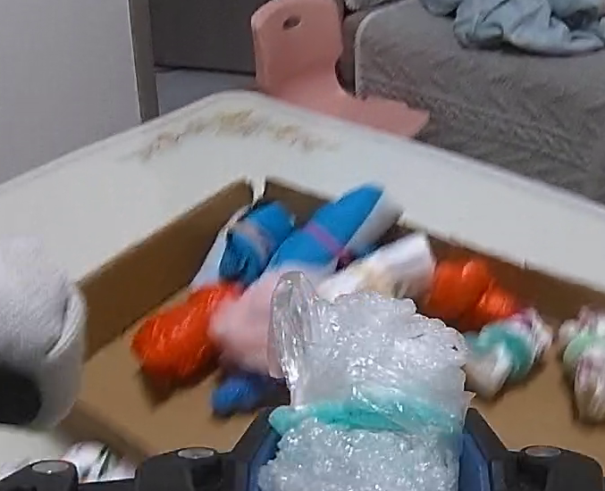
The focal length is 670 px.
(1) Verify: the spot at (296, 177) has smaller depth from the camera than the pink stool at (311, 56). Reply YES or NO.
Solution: YES
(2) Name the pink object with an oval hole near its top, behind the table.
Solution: It is a pink plastic chair.
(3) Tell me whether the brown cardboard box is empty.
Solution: No, the cardboard box has several wrapped bundles in it.
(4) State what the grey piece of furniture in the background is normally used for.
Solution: Sitting or lounging on.
